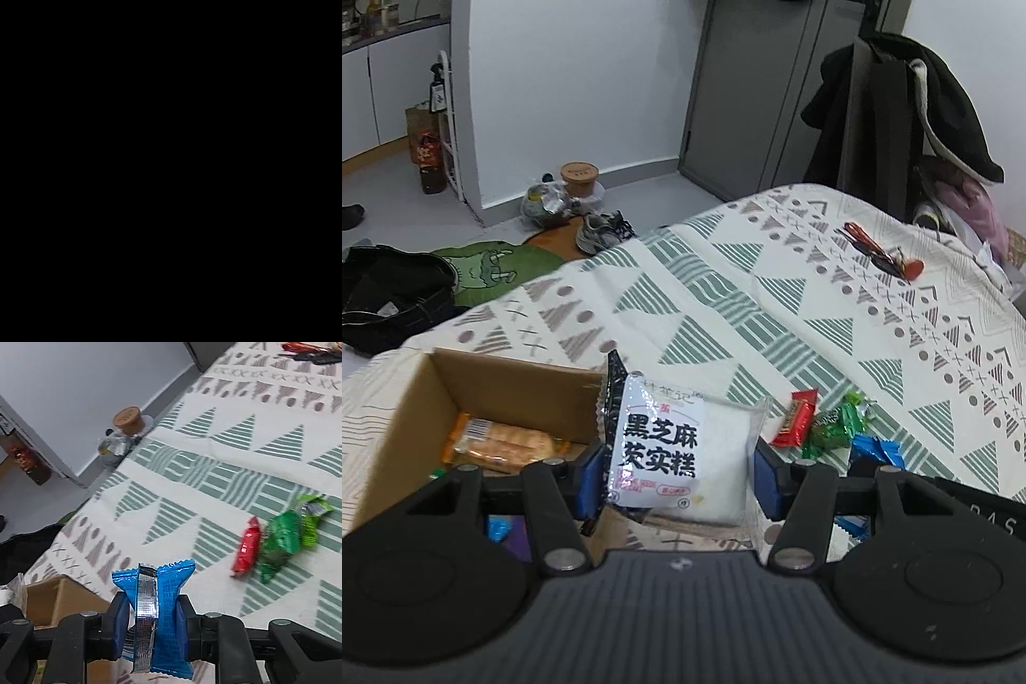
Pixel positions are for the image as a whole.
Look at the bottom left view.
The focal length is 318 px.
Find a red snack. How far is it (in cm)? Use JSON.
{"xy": [246, 547], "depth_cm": 28.9}
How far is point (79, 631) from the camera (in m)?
0.082
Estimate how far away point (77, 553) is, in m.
0.463
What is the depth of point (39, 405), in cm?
123.5
